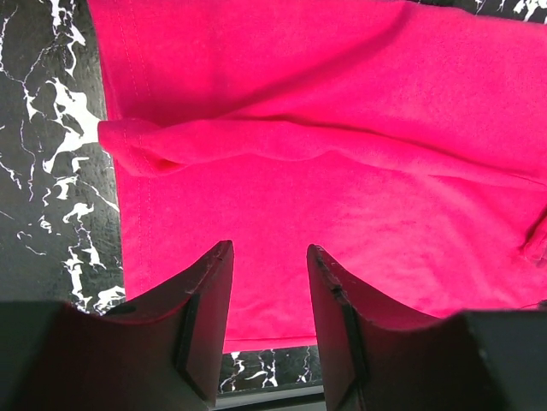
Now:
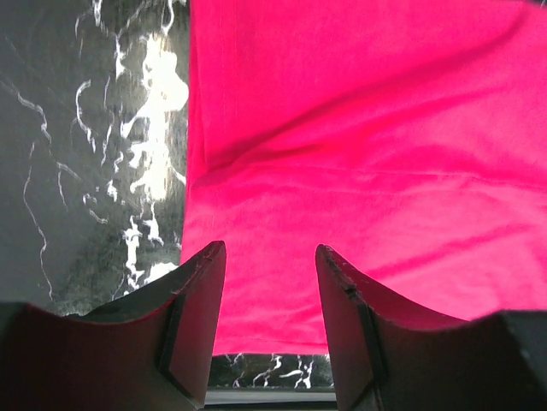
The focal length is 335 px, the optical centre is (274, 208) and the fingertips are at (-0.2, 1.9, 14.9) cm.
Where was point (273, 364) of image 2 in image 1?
[236, 368]
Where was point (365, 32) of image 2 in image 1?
[267, 34]
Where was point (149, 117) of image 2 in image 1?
[69, 152]
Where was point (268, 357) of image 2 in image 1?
[230, 361]
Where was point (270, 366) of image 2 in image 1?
[234, 371]
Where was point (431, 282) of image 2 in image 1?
[372, 268]
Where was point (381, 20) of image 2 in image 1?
[279, 24]
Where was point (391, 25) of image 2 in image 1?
[289, 28]
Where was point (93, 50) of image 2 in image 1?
[2, 97]
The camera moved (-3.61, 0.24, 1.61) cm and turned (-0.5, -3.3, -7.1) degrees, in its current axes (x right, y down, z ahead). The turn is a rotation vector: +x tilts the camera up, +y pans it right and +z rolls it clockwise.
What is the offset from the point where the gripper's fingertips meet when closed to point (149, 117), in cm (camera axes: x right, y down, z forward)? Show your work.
Match in image 1: (69, 152)
Lens distortion: small
Corrected for the turn = (69, 152) rotated by (0.5, 3.3, 7.1) degrees = (103, 128)
Disparity in x = 103 − 149 = -46 px
Pixels from centre = 103 − 274 = -171 px
Depth = (focal length × move right − pixels from centre × move ahead) ÷ disparity = (335 × (-3.61) − (-171) × 1.61) ÷ (-46) = (-1209.35 − (-275.31)) ÷ (-46) = -934.04 ÷ (-46) = 20.3 cm
Right of the camera ≈ -7.7 cm
Down from the camera ≈ -5.6 cm
Offset = (right, down, depth) − fingertips = (-7.7, -5.6, 20.3) − (-0.2, 1.9, 14.9) = (-7.5, -7.5, 5.4) cm
If I closed now, would that point be between the fingertips? no
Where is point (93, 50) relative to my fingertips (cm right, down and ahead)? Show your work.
Match in image 1: (2, 97)
Lens distortion: small
Corrected for the turn = (2, 97) rotated by (0.5, 3.3, 7.1) degrees = (47, 68)
Disparity in x = 47 − 93 = -46 px
Pixels from centre = 47 − 274 = -227 px
Depth = (focal length × move right − pixels from centre × move ahead) ÷ disparity = (335 × (-3.61) − (-227) × 1.61) ÷ (-46) = (-1209.35 − (-365.47)) ÷ (-46) = -843.88 ÷ (-46) = 18.3 cm
Right of the camera ≈ -10.0 cm
Down from the camera ≈ -8.8 cm
Offset = (right, down, depth) − fingertips = (-10.0, -8.8, 18.3) − (-0.2, 1.9, 14.9) = (-9.8, -10.7, 3.4) cm
If I closed now, would that point be between the fingertips? no
